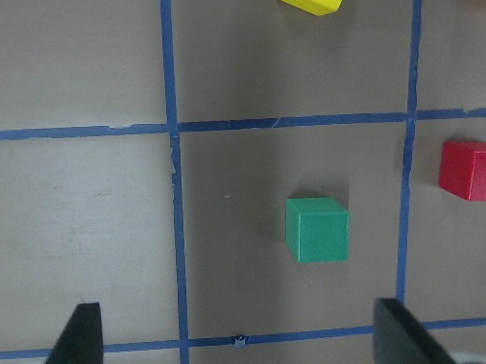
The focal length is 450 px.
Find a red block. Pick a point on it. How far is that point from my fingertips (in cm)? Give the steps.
Where the fingertips would meet: at (234, 310), depth: about 16.0 cm
Red block: at (473, 165), depth: about 41.6 cm
Forward = object depth - fingertip depth = 41.6 - 16.0 = 25.6 cm
Right of the fingertips: about 24.3 cm
Down from the fingertips: about -4.3 cm
Distance = sqrt(forward^2 + right^2 + down^2) = sqrt(25.6^2 + 24.3^2 + (-4.3)^2) = 35.6 cm
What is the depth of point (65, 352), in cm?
11.5
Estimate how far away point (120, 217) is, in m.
0.456
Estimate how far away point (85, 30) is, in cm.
41.9
